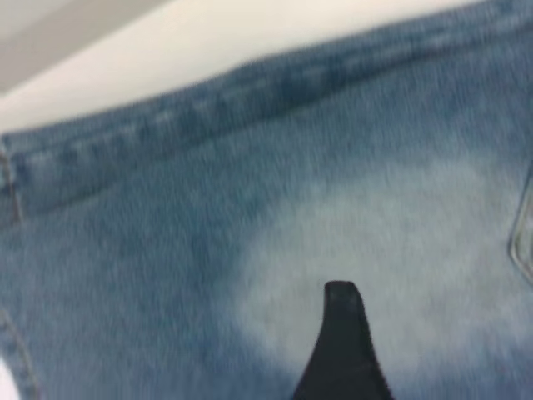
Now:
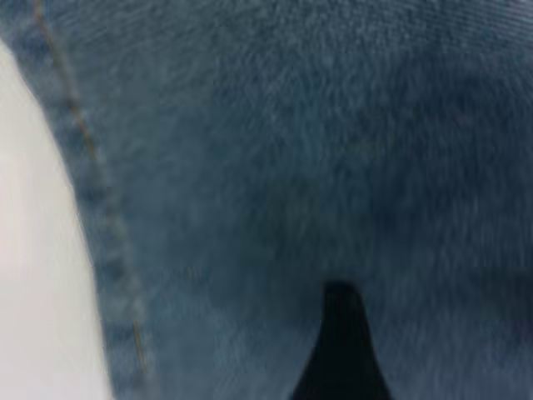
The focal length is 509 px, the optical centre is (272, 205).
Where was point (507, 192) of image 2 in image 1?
out of view
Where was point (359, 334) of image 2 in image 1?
on the gripper
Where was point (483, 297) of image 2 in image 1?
out of view
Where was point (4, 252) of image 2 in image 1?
out of view
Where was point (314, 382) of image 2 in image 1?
on the gripper
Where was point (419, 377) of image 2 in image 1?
out of view
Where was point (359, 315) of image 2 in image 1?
on the gripper
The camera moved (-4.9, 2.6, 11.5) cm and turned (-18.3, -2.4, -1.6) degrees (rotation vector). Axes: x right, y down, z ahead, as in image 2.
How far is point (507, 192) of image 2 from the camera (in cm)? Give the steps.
In image 1: out of view, so can't triangulate
Depth: about 12.2 cm
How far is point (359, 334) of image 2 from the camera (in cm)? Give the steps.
In image 1: it moves with the camera, so can't triangulate
Depth: about 10.1 cm
